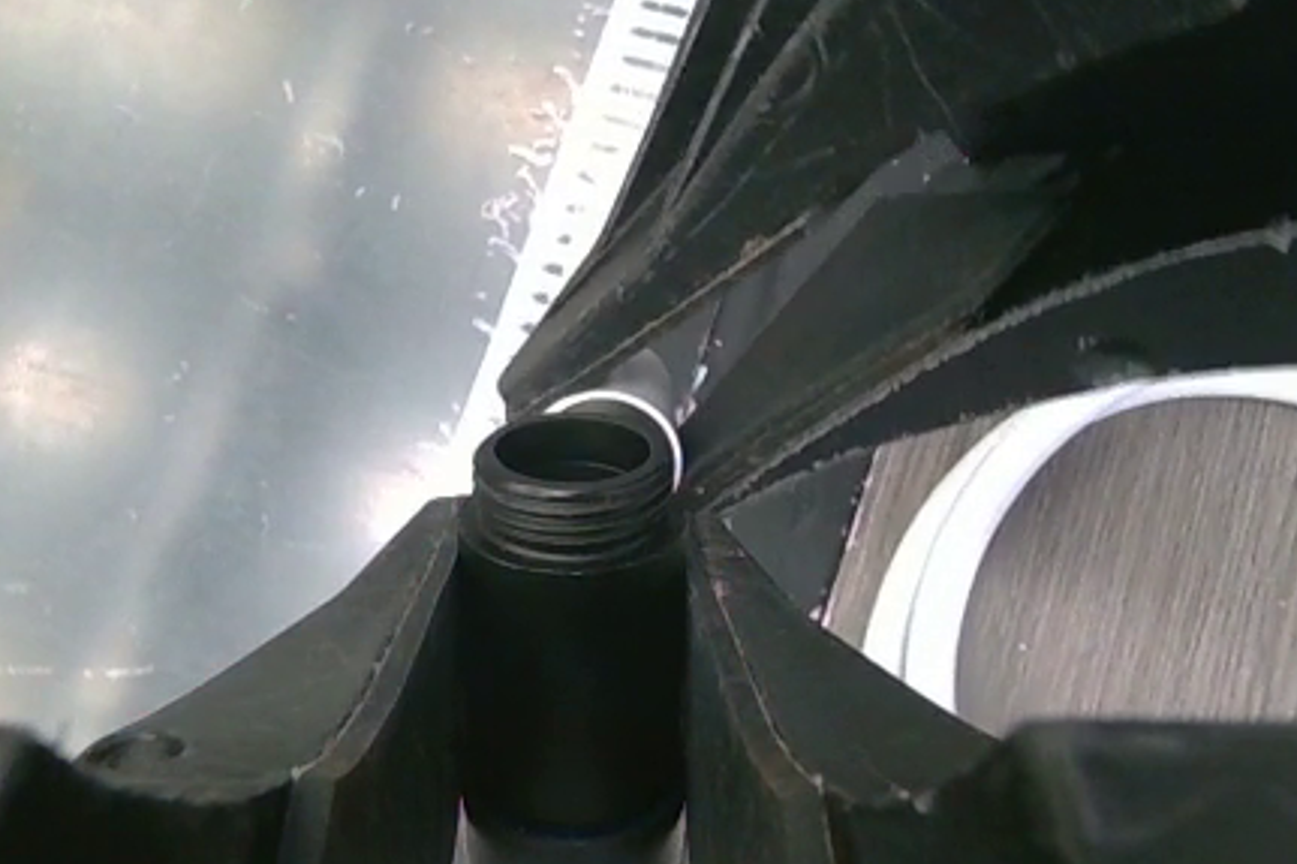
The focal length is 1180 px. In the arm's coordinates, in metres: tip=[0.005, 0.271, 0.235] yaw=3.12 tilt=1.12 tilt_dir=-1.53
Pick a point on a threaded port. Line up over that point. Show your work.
Threaded port: at (573, 486)
Going straight down, the gripper lands at: (572, 538)
Gap right in the picture ≈ 0.006 m
Gap up in the picture ≈ 0.001 m
Picture right, in the arm's axes = (cos(yaw), sin(yaw)) = (cos(3.12), sin(3.12)) = (-1.000, 0.022)
Picture up, in the arm's axes = (-sin(yaw), cos(yaw)) = (-0.022, -1.000)
Move = gap right × picture right + gap up × picture up = 0.006 × (-1.000, 0.022) + 0.001 × (-0.022, -1.000) = (-0.006, -0.001) m
New position = tip + move = (0.005, 0.271) + (-0.006, -0.001) = (-0.001, 0.270) m
Length of the move = √((-0.006)² + (-0.001)²) = 0.006 m
Lined up before moving (within 0.02 m)? 0.006 < 0.02, so yes
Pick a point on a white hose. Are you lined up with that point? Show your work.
White hose: at (913, 636)
Going straight down, the gripper lands at: (572, 538)
Gap right in the picture ≈ 0.069 m
Gap up in the picture ≈ -0.005 m
Picture right, in the arm's axes = (cos(yaw), sin(yaw)) = (cos(3.12), sin(3.12)) = (-1.000, 0.022)
Picture up, in the arm's axes = (-sin(yaw), cos(yaw)) = (-0.022, -1.000)
Move = gap right × picture right + gap up × picture up = 0.069 × (-1.000, 0.022) + (-0.005) × (-0.022, -1.000) = (-0.069, 0.007) m
New position = tip + move = (0.005, 0.271) + (-0.069, 0.007) = (-0.064, 0.278) m
Length of the move = √((-0.069)² + 0.007²) = 0.069 m
Lined up (within 0.02 m)? 0.069 ≥ 0.02, so no
